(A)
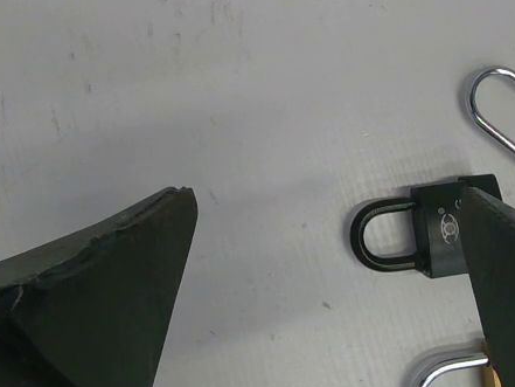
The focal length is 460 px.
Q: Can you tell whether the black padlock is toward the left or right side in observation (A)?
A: right
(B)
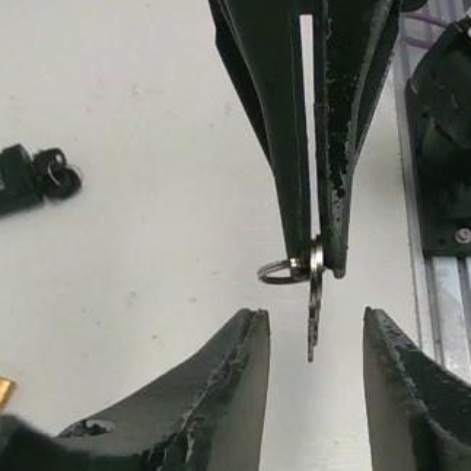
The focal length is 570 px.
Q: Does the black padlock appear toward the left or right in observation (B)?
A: left
